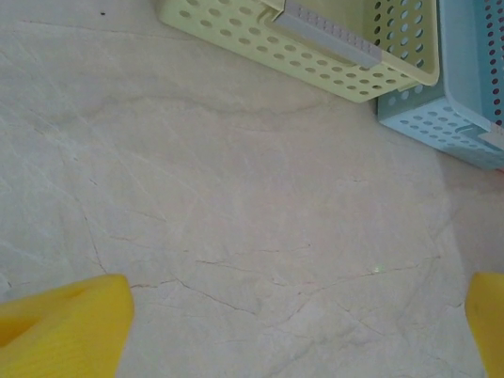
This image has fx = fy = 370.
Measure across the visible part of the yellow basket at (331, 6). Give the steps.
Actual size ≈ 21.9 cm
Edge pixels: (159, 14), (436, 14)
Apparent size = 436 - 159 = 277 px
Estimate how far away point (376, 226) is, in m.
0.330
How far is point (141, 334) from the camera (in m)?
0.207
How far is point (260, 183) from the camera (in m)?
0.273
